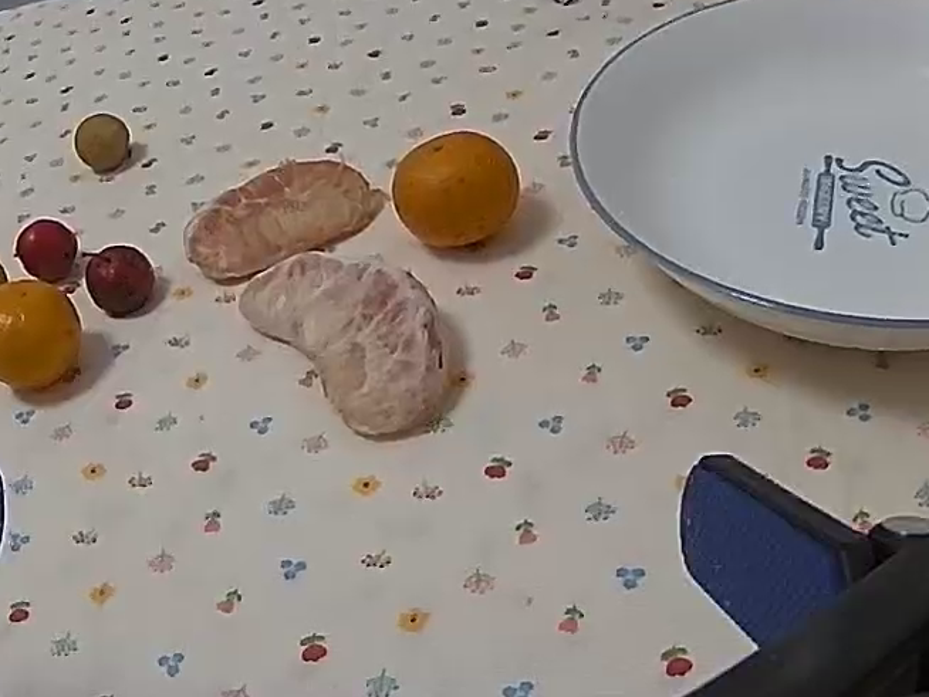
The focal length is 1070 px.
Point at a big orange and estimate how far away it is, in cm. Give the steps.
Location: (452, 182)
Edges: (393, 206), (517, 175)
Apparent size = √((517 − 393)² + (206 − 175)²) = 128 px
True size ≈ 4.4 cm
Depth = focal length × true size / apparent size = 1070 × 4.4 / 128 = 36.8 cm
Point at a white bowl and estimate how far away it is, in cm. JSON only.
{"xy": [887, 169], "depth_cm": 34.5}
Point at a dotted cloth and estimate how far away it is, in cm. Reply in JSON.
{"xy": [216, 572], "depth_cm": 27.9}
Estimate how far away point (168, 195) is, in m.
0.453
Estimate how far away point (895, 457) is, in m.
0.253
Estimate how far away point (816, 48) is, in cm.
38.8
